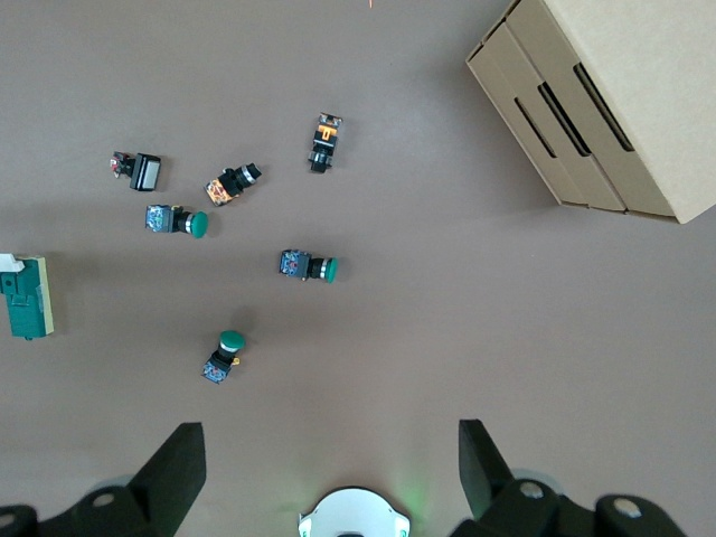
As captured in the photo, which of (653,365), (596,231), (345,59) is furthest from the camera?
(653,365)

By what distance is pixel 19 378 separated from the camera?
2.280ft

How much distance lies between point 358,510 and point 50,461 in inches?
20.73

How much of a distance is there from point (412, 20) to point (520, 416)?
60.9 cm

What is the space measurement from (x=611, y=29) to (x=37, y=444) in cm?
96.5

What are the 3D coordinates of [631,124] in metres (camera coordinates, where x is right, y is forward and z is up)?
(0.225, 0.356, 0.121)

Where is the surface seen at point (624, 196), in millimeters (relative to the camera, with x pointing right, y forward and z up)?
(267, 434, 75)

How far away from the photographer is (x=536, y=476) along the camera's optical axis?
2.342 feet

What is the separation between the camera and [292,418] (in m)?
0.701

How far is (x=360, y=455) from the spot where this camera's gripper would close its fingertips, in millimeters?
602

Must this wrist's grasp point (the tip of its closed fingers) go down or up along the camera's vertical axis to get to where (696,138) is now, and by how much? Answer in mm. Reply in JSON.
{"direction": "up", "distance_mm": 170}

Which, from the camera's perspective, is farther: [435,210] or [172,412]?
[172,412]

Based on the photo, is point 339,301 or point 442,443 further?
point 442,443

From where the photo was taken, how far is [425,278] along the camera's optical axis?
64.6 cm

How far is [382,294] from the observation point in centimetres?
65.3

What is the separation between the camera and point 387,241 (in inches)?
25.00

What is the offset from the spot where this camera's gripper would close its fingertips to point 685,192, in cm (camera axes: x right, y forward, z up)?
(28.8, 20.2, 12.6)

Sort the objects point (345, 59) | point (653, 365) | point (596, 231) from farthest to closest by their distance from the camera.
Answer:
1. point (653, 365)
2. point (596, 231)
3. point (345, 59)

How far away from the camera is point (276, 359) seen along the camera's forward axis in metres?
0.679

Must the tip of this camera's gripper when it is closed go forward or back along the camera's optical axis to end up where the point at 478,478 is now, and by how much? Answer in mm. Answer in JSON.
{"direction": "back", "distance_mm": 42}

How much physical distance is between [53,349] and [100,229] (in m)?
0.217

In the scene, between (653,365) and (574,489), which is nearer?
(653,365)

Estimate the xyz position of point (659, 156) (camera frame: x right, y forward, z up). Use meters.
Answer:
(0.251, 0.360, 0.096)

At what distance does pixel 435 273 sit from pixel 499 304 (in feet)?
0.358

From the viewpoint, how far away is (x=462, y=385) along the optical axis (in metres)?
0.682

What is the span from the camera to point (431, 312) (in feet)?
2.156

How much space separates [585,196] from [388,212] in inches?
10.02
